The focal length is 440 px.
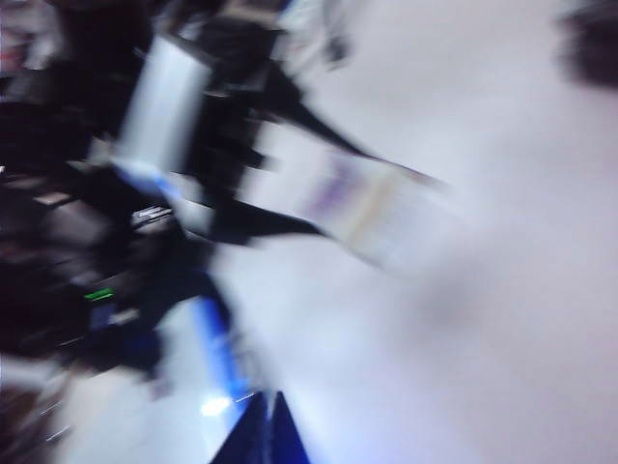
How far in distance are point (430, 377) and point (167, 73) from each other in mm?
233

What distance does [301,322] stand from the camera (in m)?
0.394

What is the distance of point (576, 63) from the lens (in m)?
0.271

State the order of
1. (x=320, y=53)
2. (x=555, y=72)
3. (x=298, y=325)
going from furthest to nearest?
(x=320, y=53), (x=298, y=325), (x=555, y=72)

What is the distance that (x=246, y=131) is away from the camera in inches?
11.21

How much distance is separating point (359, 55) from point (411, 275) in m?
0.291

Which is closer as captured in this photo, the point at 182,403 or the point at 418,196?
the point at 418,196

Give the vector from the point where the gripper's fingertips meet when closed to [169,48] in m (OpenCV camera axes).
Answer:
(-0.058, -0.121, 0.108)

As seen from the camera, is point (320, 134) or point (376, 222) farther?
point (320, 134)

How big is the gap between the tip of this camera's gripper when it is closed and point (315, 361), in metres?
0.277

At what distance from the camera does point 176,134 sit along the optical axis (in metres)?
0.205

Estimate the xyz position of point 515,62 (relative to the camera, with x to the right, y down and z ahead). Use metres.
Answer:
(0.152, -0.127, 0.334)

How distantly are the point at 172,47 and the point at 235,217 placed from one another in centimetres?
10.9

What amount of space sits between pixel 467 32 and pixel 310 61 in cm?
24.8

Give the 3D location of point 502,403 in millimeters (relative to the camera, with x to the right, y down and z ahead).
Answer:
(104, 96, 245)

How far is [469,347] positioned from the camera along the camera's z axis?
0.890 feet

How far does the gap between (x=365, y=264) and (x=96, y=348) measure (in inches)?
13.20

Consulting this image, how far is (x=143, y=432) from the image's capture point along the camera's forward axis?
51.9cm

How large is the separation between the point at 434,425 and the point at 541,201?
153 mm

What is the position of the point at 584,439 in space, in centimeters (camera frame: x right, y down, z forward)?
(13.0, 10.1, 21.2)

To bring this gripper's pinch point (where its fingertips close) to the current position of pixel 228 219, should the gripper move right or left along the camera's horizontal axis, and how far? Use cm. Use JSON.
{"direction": "left", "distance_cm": 4.6}

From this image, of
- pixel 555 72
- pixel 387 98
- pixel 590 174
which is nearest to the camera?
pixel 590 174

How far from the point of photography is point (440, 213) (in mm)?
329

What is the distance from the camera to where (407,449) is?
275mm

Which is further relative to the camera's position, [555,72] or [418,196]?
[555,72]

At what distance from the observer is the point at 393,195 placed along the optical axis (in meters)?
0.222

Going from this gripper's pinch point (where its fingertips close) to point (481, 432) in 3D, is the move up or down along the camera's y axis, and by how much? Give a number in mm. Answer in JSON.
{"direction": "down", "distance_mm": 76}
